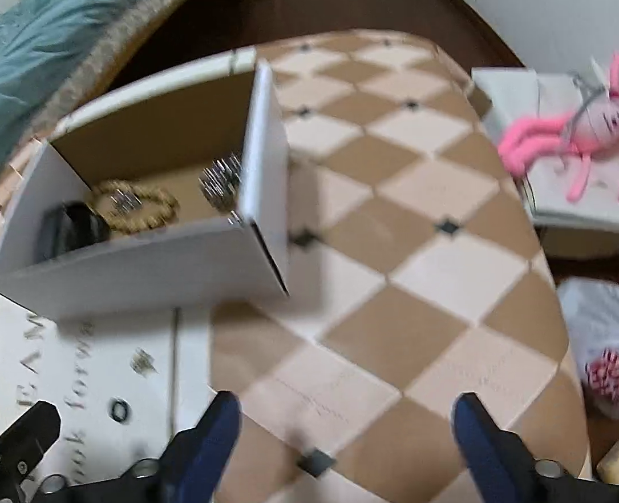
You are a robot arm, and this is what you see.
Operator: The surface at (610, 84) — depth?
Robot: 44.2 centimetres
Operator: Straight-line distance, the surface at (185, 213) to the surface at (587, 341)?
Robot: 58.5 centimetres
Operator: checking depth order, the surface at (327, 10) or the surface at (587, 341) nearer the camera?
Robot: the surface at (587, 341)
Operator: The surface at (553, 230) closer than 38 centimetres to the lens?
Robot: no
